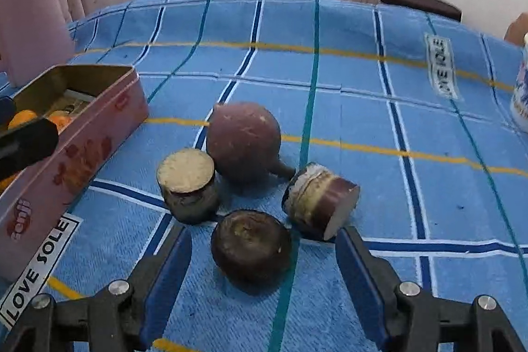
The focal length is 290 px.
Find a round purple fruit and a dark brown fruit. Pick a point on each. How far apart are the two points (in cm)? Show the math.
Round purple fruit: at (243, 142), depth: about 15.1 cm
Dark brown fruit: at (251, 246), depth: about 12.4 cm
Difference across the image: about 4.8 cm
Depth difference = 15.1 - 12.4 = 2.7 cm
Total distance = sqrt(difference across the image^2 + depth difference^2) = sqrt(4.8^2 + 2.7^2) = 5.5 cm
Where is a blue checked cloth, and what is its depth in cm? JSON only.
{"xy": [351, 79], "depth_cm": 27.0}
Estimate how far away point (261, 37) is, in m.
0.329
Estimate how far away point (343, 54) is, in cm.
30.5
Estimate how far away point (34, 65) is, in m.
0.335
